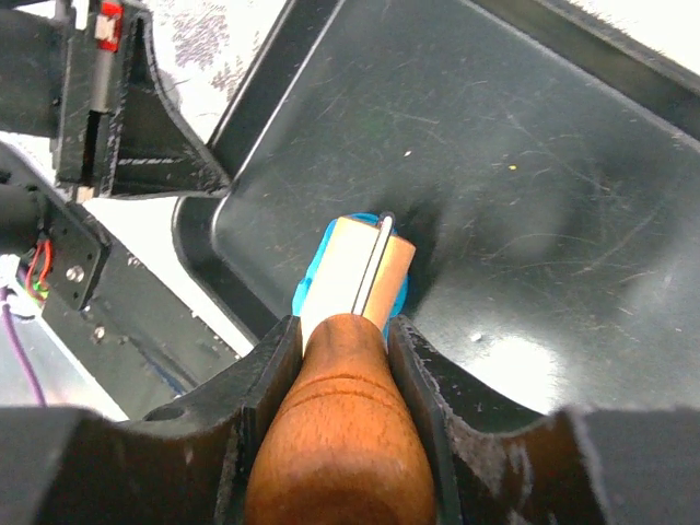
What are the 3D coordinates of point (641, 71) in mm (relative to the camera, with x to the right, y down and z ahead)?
(134, -88, 217)

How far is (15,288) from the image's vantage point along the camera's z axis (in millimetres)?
463

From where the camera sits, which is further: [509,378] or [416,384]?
[509,378]

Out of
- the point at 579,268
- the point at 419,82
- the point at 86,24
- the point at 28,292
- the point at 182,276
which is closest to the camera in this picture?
the point at 86,24

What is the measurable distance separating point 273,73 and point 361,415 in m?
0.265

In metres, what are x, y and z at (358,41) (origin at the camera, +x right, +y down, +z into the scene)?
(0.005, -0.132, 0.282)

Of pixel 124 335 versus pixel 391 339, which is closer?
pixel 391 339

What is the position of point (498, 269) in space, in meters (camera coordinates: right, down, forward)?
(0.078, 0.004, 0.250)

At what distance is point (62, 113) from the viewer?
216 mm

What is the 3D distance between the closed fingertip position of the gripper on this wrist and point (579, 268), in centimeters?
14.2

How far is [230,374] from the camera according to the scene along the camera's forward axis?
0.314ft

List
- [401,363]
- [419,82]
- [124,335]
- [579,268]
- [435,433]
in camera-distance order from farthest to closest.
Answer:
[124,335] > [419,82] > [579,268] > [401,363] > [435,433]

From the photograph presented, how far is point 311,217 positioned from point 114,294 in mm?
206

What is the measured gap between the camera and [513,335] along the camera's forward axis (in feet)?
0.812

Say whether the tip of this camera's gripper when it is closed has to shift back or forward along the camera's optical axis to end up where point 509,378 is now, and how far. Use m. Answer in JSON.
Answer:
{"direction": "forward", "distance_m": 0.100}

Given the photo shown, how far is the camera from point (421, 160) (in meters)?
0.267

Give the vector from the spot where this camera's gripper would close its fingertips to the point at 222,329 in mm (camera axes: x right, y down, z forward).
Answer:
(-91, 29, 193)

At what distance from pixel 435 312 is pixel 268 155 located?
5.95 inches

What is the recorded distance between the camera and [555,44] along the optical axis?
233 mm

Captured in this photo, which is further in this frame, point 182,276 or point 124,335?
point 124,335

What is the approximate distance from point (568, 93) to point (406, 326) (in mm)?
169

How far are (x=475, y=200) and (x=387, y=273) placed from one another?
0.075 meters

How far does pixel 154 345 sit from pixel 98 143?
19.2cm

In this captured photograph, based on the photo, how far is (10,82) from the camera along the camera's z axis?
207mm

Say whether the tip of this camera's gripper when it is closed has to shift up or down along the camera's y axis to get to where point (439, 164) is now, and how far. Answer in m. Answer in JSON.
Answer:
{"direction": "up", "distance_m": 0.074}

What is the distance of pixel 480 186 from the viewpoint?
9.94 inches

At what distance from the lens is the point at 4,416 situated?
34mm
